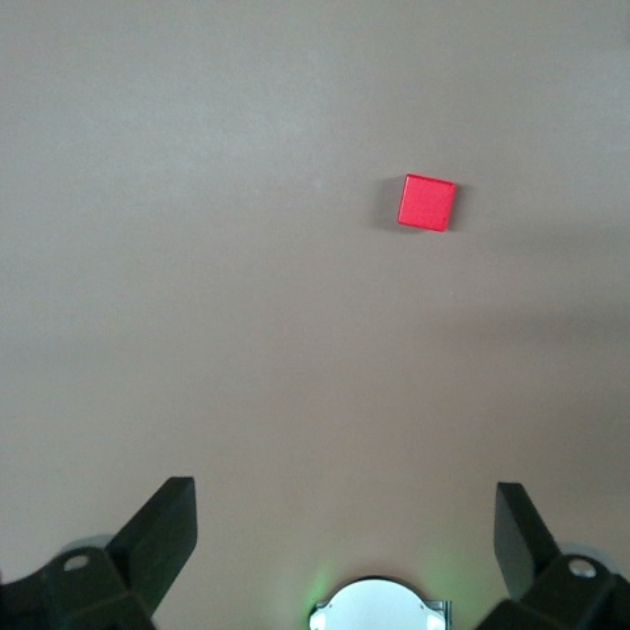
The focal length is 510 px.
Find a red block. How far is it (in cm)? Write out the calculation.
Pixel: (428, 197)
Opposite edges: (401, 197), (450, 208)
Span in the image = sqrt((450 - 401)^2 + (208 - 197)^2) = 50 px
True span: about 5.0 cm
Depth = focal length * true span / span in the image = 510 * 5.0 / 50 = 51.0 cm
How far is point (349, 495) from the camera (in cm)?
66.7
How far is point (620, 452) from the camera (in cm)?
62.8
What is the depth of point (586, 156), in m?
0.538
